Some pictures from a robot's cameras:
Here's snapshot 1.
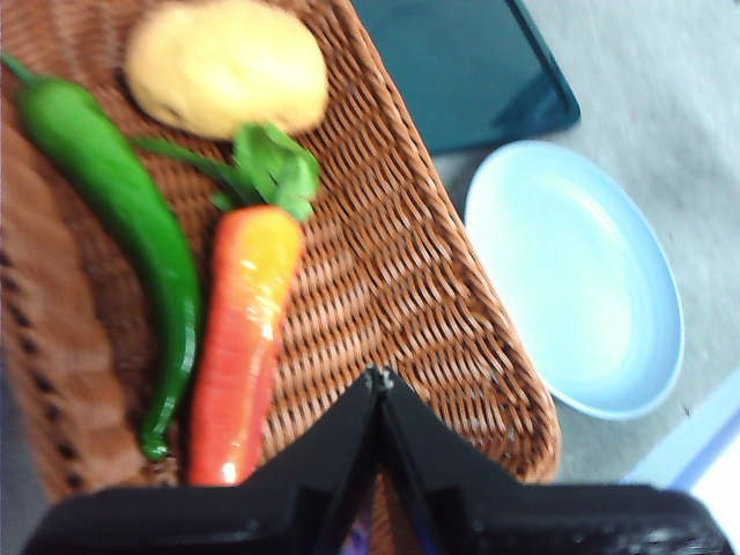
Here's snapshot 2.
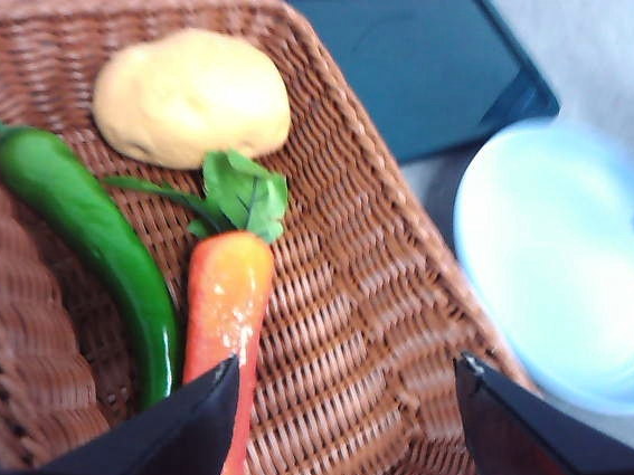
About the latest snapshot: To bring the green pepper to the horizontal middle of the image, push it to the right.
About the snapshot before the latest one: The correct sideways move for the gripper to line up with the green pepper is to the left.
